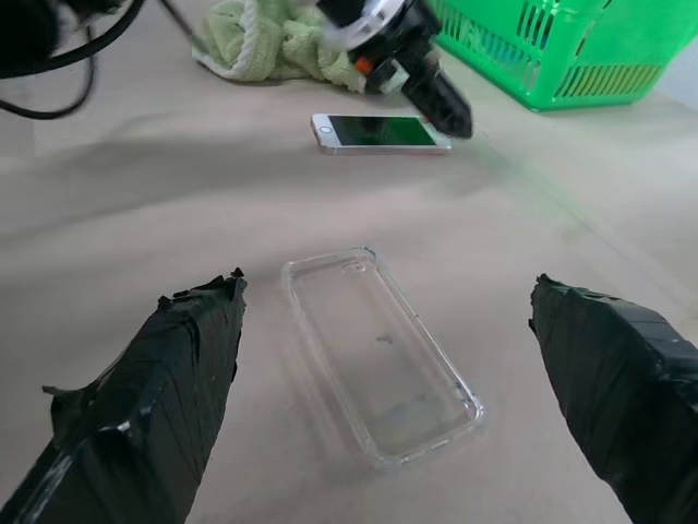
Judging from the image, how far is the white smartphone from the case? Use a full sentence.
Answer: The estimated distance from the case to the white smartphone is 0.215 m.
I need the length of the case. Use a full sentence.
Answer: Physically, the case is about 0.119 m in length.
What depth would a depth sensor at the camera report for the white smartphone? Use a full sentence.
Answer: The white smartphone sits 0.362 m from the camera.
